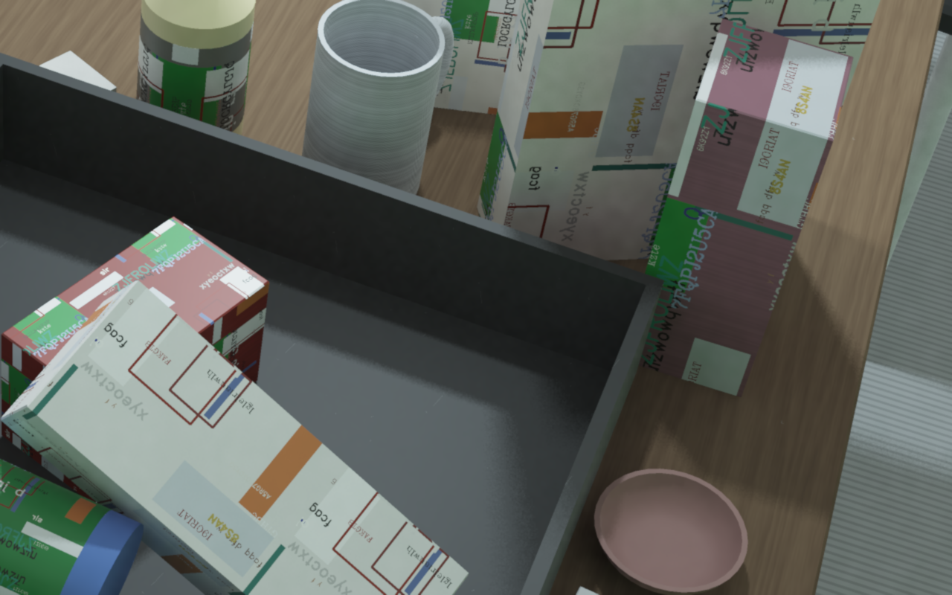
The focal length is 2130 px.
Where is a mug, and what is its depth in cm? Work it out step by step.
Location: (372, 104)
Edges: (312, 73), (433, 104)
Size in the image = sqrt((433 - 312)**2 + (104 - 73)**2) = 125 px
Actual size ~ 7.2 cm
Distance from the camera = focal length * actual size / size in the image = 2130 * 7.2 / 125 = 122.7 cm
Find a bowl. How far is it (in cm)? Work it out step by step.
Location: (670, 532)
Edges: (597, 503), (742, 561)
Size in the image = sqrt((742 - 597)**2 + (561 - 503)**2) = 156 px
Actual size ~ 8.1 cm
Distance from the camera = focal length * actual size / size in the image = 2130 * 8.1 / 156 = 110.6 cm
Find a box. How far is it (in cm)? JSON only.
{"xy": [215, 465], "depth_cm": 94.0}
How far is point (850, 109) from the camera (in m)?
1.419
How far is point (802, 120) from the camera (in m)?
1.085
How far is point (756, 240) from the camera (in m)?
1.135
